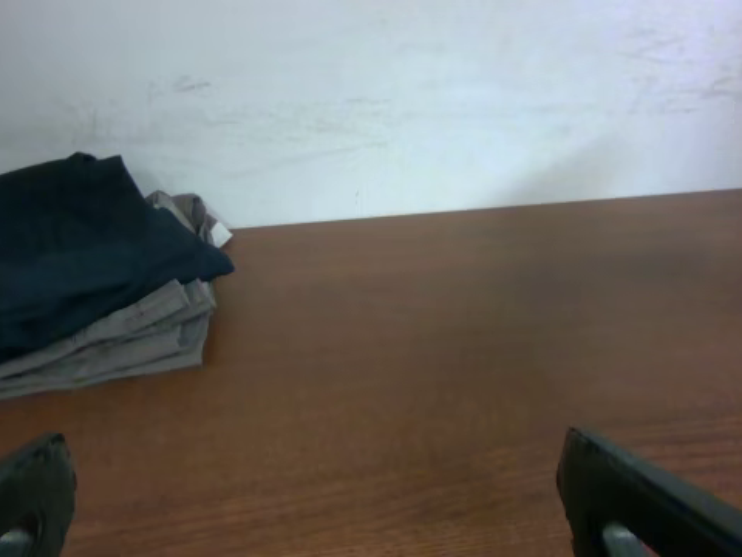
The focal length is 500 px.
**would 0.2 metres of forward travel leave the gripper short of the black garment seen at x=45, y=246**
yes

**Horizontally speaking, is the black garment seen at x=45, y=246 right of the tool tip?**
no

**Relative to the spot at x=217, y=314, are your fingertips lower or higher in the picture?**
lower

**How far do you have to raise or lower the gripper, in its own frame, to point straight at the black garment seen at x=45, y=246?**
0.102 metres down

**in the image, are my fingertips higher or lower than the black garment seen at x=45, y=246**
lower

